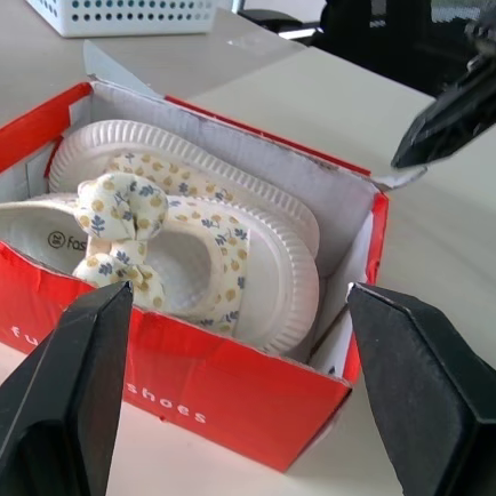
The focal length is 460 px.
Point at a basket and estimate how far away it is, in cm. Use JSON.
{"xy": [74, 17], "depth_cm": 46.1}
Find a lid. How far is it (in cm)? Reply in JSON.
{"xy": [64, 400], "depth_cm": 6.3}
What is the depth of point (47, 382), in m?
0.066
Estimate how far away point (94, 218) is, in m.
0.144
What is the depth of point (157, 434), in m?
0.195
